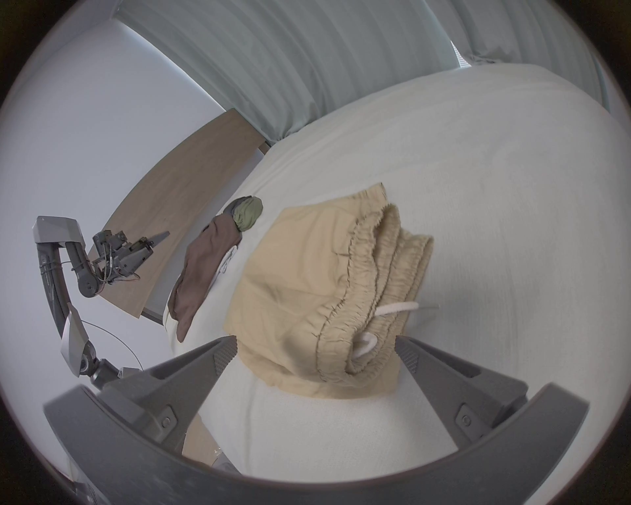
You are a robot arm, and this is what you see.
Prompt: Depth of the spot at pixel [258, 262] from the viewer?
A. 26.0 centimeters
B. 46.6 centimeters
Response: A. 26.0 centimeters

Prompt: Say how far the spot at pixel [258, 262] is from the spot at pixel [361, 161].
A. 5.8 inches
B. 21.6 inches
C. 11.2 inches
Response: C. 11.2 inches

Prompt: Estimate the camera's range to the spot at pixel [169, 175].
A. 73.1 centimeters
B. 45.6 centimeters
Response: A. 73.1 centimeters

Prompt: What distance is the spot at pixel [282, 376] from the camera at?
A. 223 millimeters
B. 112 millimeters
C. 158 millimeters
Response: C. 158 millimeters

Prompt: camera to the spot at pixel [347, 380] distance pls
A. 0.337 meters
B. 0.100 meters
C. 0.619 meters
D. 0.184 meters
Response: B. 0.100 meters

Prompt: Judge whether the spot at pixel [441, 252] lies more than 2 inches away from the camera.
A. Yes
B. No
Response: A. Yes

